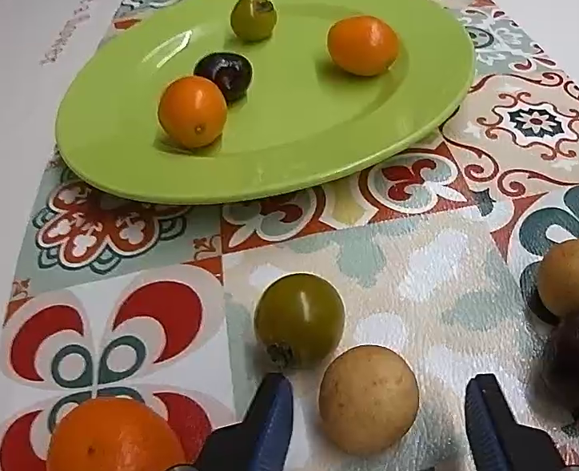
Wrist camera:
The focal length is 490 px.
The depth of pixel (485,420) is 4 inches.
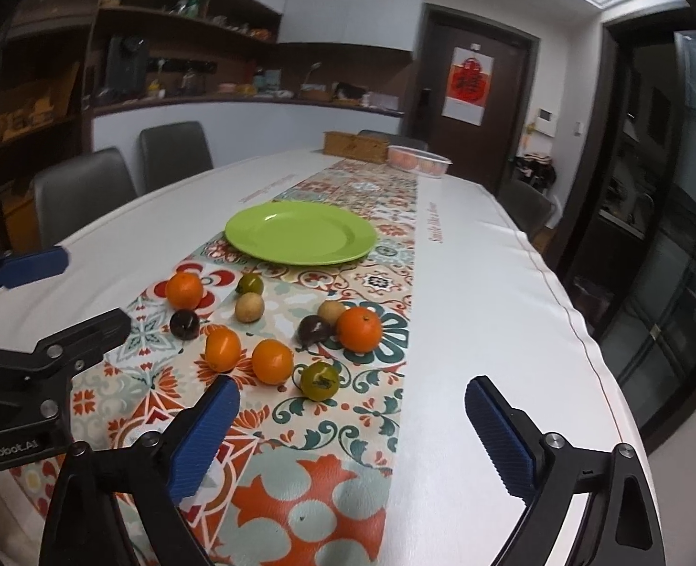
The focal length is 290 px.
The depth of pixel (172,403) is 7 inches.
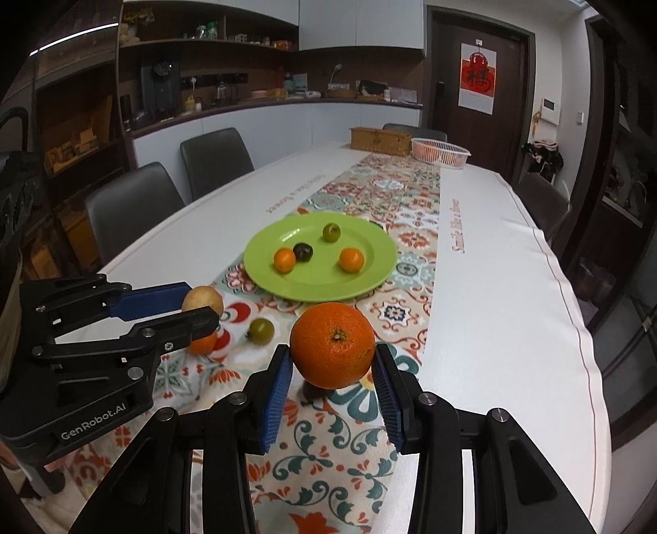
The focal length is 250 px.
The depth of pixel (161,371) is 9 inches.
